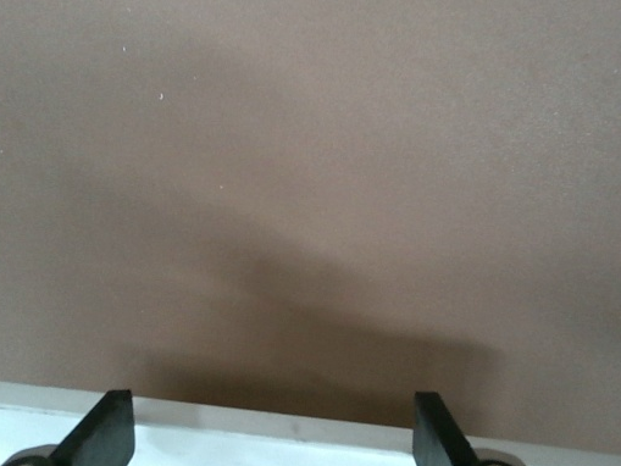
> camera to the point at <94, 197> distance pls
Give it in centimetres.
I'd estimate 22.3 centimetres.
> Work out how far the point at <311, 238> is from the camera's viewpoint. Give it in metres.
I'd estimate 0.220 metres.
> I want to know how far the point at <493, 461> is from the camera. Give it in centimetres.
Depth: 10.7 centimetres.
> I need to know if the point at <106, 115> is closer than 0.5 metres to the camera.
Yes
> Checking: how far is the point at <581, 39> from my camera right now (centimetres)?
Maybe 19.0 centimetres.
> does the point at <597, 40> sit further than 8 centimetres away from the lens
Yes
